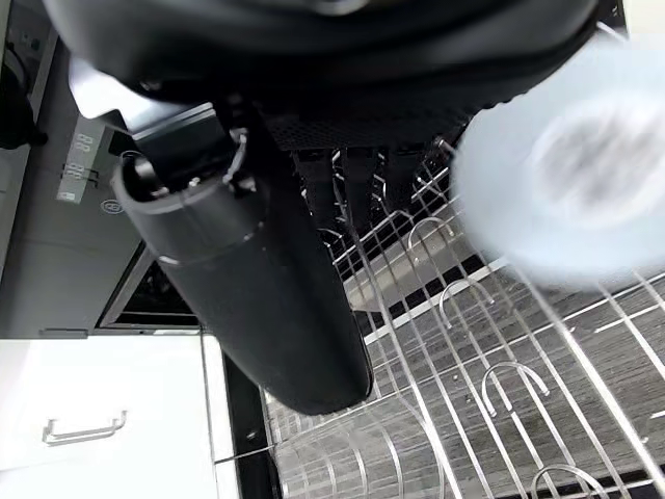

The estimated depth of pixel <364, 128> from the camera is 7.2 centimeters.
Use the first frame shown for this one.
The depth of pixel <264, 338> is 6.6 centimeters.
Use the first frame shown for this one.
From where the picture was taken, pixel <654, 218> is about 19.1 centimeters away.
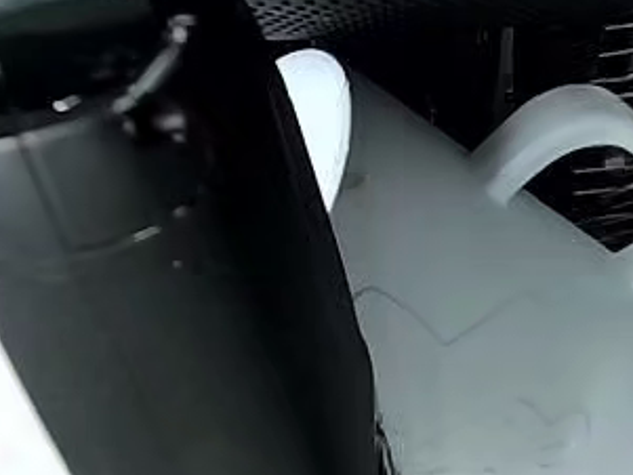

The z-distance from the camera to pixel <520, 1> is 7.0 centimeters.
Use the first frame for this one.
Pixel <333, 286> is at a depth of 7.5 centimeters.
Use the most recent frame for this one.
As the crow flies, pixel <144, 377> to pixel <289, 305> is 1.5 centimeters.
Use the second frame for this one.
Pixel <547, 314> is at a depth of 12.8 centimeters.
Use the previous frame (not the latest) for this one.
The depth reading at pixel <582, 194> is 20.9 centimeters.
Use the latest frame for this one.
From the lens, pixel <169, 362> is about 6.3 centimeters away.
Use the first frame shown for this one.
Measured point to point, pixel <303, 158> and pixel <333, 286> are 5.4 centimeters apart.
